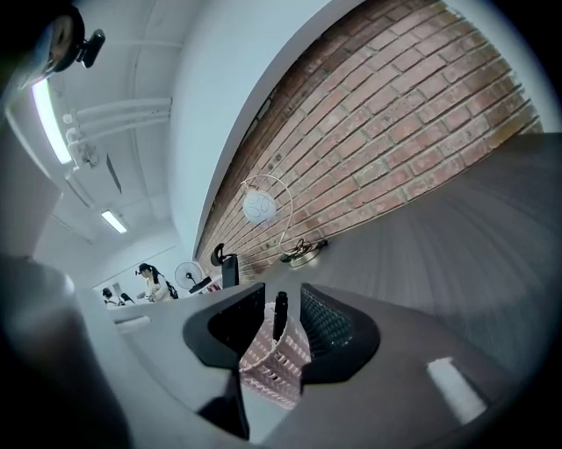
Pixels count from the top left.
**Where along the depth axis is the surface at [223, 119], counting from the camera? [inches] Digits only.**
21.1

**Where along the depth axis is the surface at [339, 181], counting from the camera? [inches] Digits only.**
18.4

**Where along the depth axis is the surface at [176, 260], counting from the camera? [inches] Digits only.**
127.2

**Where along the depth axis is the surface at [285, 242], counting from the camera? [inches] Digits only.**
30.6

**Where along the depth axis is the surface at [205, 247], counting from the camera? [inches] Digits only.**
83.1

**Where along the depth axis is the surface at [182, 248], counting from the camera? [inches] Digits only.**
135.3

